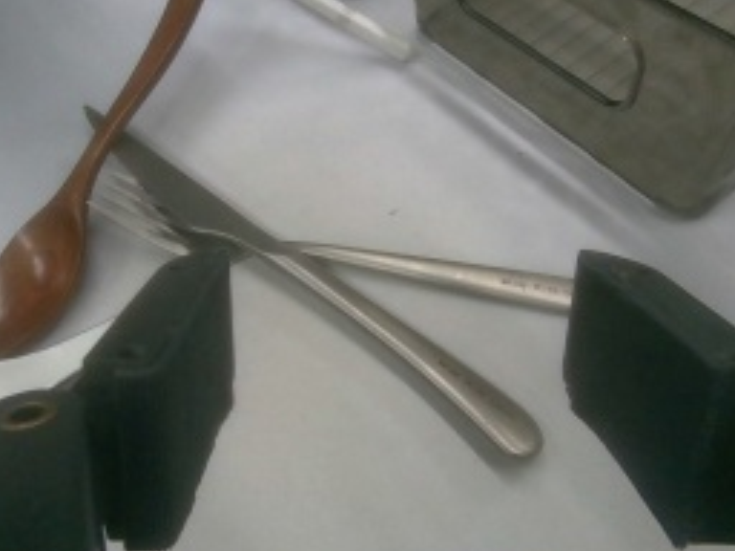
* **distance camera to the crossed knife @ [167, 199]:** 9.3 in
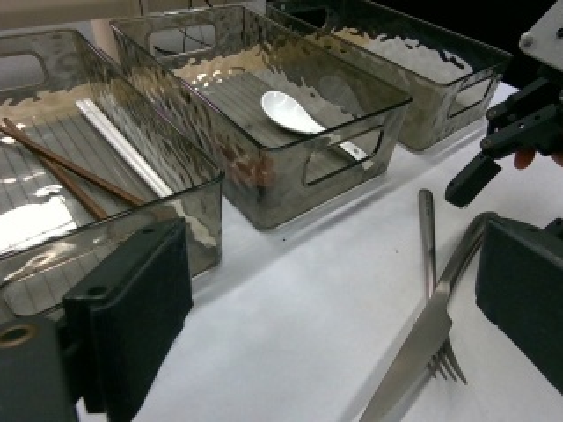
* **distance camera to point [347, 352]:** 8.9 in
